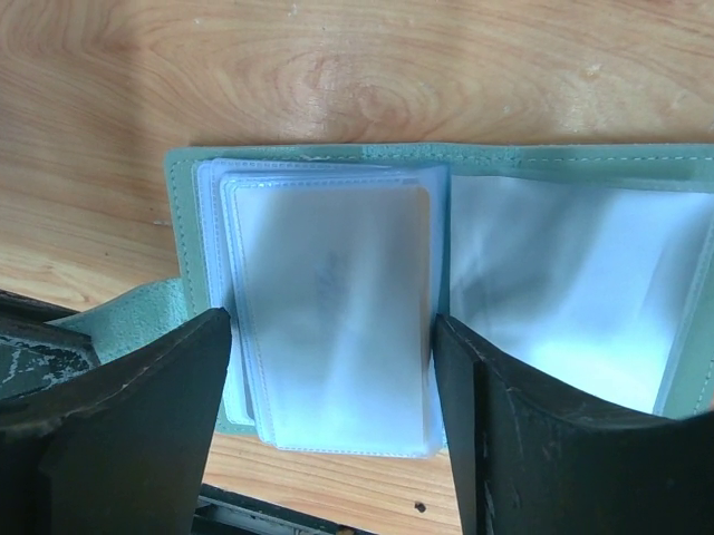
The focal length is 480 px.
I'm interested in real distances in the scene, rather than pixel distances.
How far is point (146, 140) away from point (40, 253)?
0.068 meters

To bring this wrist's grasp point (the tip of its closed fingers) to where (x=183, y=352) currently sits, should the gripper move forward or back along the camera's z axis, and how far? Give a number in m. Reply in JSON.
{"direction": "back", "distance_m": 0.041}

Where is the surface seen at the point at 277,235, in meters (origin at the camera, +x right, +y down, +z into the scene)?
(-0.023, -0.009, 0.137)

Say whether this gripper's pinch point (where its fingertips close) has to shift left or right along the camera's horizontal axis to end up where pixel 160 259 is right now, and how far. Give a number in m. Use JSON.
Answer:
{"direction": "left", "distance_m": 0.060}

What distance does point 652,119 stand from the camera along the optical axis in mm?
119

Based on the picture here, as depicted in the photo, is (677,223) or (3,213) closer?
(677,223)

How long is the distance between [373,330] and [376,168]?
0.047 m

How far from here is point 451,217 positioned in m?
0.133

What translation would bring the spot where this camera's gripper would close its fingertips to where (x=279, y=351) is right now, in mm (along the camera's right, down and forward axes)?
(-16, 9, 2)

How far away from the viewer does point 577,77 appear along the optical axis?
0.119 meters

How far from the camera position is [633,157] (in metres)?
0.122

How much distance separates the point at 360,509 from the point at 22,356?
0.445 ft

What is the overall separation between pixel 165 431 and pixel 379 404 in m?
0.070

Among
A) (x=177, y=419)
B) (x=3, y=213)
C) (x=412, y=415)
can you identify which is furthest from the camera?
(x=3, y=213)

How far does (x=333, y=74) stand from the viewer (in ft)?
0.427

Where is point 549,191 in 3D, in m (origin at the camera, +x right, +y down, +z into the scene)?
(0.050, -0.020, 0.126)

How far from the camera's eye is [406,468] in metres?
0.179

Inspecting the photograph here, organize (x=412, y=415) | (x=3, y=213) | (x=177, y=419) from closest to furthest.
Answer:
1. (x=177, y=419)
2. (x=412, y=415)
3. (x=3, y=213)

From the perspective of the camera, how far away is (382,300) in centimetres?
13.7

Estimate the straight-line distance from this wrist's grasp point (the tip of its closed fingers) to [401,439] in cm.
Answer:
4.5

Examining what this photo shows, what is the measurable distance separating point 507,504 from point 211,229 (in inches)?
4.22

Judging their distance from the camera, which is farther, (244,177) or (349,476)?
(349,476)

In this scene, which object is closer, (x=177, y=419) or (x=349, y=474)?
(x=177, y=419)

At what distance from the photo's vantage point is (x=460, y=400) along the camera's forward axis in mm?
114

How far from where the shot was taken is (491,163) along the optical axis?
129 millimetres

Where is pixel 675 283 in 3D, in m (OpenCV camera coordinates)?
(0.086, 0.004, 0.129)
